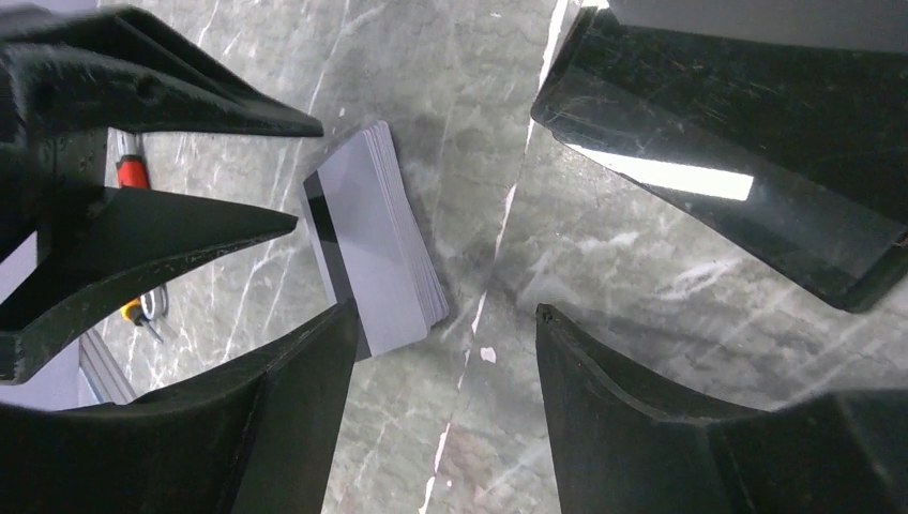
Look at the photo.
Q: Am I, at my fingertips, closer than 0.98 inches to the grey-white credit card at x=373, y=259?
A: No
